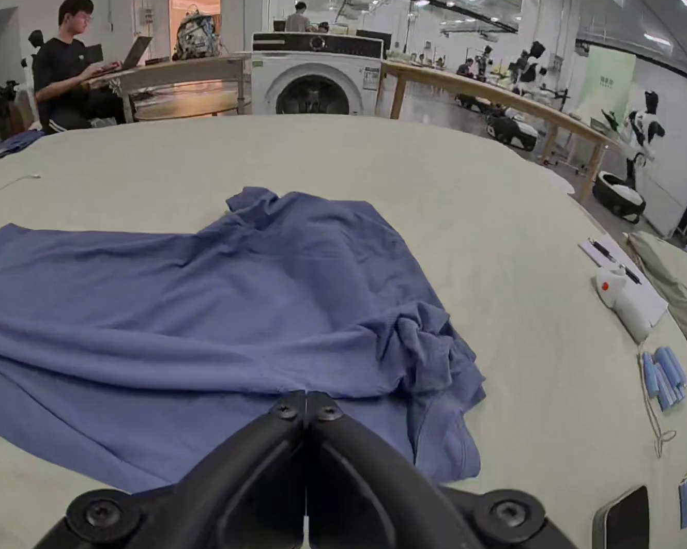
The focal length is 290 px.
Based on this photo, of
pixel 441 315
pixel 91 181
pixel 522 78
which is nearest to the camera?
pixel 441 315

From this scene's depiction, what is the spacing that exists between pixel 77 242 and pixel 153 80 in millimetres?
1449

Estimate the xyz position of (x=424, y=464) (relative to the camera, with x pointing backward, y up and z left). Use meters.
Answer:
(-0.169, -0.127, -0.058)

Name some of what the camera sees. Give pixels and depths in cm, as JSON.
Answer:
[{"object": "shirt", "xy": [157, 313], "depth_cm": 22.8}]

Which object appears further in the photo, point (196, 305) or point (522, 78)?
point (522, 78)

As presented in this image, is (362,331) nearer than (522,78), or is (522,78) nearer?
(362,331)

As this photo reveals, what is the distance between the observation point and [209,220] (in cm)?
34.0

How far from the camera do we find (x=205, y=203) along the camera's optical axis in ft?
1.209

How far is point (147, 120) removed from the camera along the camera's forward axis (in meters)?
1.229

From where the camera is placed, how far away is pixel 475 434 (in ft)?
0.642

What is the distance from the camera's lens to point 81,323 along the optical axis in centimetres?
20.1

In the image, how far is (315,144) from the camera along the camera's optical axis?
22.95 inches

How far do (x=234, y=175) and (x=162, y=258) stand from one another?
21.9 centimetres

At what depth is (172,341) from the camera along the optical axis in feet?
0.679

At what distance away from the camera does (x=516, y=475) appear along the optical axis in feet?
0.557

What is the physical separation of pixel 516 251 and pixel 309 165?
1.202 ft

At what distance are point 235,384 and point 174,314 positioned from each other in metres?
0.094

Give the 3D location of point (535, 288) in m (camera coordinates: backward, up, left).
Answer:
(-0.328, -0.019, -0.246)
